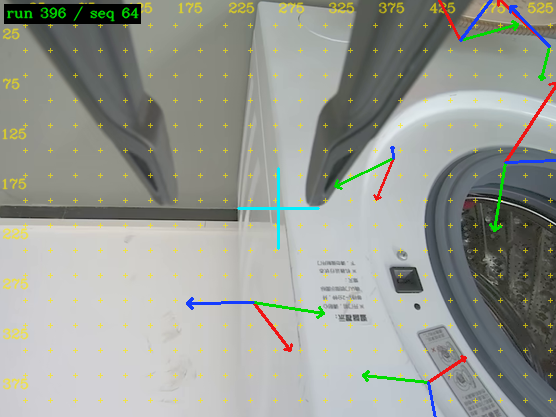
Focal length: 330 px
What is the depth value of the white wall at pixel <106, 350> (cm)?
71.1 cm
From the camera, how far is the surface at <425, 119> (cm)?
41.5 cm
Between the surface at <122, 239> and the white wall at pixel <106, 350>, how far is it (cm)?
29.1 cm
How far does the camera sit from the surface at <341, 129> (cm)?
8.4 cm
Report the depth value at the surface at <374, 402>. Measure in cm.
20.4 cm
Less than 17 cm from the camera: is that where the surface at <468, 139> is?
no
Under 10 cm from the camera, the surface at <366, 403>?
no
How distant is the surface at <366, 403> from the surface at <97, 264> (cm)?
80.7 cm
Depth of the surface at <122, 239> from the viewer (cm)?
86.9 cm
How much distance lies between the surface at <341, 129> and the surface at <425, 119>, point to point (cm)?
37.9 cm
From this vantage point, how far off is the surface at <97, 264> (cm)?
81.2 cm
